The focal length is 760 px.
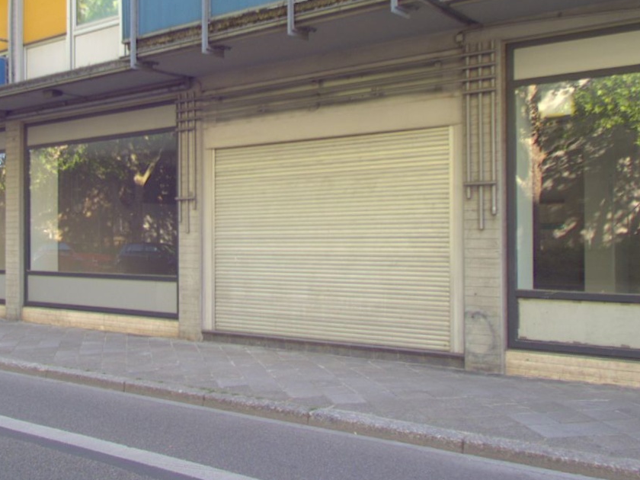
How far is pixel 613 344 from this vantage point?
26.1 ft

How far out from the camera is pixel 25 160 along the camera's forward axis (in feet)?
40.5

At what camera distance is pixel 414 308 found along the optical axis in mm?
8928

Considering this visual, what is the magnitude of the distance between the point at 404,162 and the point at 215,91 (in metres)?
2.90

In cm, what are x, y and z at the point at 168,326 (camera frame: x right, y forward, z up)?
(-214, 1068, -120)

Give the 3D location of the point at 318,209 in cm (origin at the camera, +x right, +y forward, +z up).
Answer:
(-4, 952, 37)

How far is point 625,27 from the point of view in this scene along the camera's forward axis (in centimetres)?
784

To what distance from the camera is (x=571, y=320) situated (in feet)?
26.7

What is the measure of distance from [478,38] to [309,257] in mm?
3088

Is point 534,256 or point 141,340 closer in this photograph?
point 534,256

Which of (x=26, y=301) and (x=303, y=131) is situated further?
(x=26, y=301)

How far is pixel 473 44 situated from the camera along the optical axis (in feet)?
27.7

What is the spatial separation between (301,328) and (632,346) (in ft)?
11.7

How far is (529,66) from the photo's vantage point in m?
8.29

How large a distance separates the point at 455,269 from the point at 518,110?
1.73 meters

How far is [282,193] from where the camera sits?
9.77 metres

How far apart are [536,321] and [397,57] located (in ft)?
10.3

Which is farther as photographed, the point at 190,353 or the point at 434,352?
the point at 190,353

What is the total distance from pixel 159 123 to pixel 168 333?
2.96m

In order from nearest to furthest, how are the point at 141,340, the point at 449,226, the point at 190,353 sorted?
the point at 449,226, the point at 190,353, the point at 141,340

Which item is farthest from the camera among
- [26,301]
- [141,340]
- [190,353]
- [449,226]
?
[26,301]

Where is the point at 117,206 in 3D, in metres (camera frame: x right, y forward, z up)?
(-5.39, 19.75, 0.87)

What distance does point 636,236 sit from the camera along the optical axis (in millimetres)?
15016
